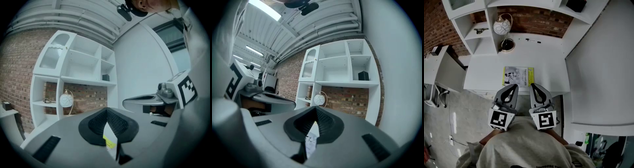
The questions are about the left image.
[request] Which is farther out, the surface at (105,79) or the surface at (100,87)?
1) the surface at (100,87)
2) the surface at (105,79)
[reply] 1
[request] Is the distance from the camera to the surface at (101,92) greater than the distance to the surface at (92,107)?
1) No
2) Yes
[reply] 2
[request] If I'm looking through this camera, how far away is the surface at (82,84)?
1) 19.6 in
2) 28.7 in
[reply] 2
